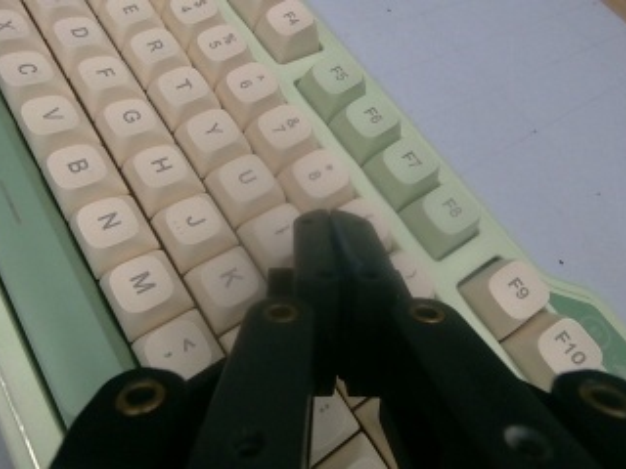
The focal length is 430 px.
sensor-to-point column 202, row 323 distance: 0.102 meters
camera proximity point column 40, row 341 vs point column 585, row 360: Point column 40, row 341
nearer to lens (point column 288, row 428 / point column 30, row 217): Point column 288, row 428
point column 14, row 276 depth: 0.095 meters
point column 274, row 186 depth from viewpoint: 0.120 meters
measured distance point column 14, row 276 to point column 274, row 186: 0.068 meters
